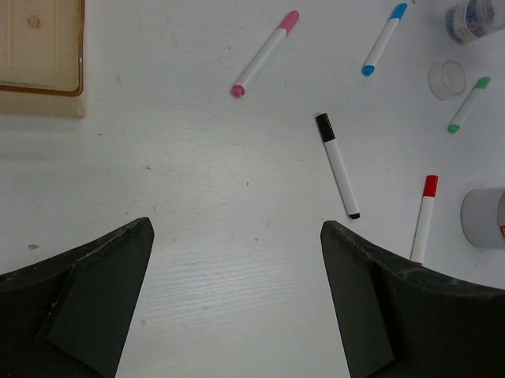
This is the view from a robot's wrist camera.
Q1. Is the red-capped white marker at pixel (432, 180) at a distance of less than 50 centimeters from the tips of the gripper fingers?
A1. yes

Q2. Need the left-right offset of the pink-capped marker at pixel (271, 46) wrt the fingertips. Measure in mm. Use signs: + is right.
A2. 29

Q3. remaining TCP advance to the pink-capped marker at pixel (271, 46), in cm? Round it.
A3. 24

